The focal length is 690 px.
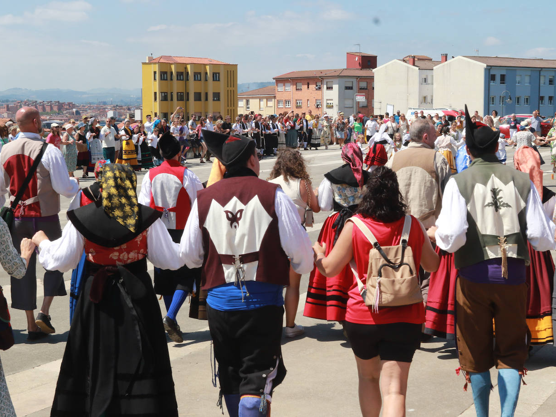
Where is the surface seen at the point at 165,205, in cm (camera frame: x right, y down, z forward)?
(-105, -2, 640)

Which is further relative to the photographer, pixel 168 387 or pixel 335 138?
pixel 335 138

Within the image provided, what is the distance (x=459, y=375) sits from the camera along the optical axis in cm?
540

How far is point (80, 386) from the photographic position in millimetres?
3755

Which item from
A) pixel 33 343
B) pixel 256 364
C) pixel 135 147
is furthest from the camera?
pixel 135 147

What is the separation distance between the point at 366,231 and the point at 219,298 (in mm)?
878

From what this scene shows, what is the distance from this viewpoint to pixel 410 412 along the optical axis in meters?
4.61

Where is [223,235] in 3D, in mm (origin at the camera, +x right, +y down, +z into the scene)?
(-291, 144, 3673)

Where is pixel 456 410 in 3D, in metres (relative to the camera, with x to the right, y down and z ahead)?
(1.20, 1.36, 4.65)

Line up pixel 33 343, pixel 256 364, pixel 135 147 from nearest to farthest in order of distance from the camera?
pixel 256 364, pixel 33 343, pixel 135 147

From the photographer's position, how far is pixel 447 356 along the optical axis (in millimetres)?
5795

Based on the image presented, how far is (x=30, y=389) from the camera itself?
511 cm

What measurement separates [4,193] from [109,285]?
118 inches

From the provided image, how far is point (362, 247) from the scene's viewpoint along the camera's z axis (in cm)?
378

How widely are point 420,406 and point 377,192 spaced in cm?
176

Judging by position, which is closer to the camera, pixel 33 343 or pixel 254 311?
pixel 254 311

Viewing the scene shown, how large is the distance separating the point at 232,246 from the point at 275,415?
4.96 ft

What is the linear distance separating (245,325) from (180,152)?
3.16 meters

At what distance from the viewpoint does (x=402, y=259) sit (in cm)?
373

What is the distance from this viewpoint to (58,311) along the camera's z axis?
7.31m

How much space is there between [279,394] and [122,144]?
55.9 feet

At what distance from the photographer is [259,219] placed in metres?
3.66

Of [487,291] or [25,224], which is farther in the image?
[25,224]
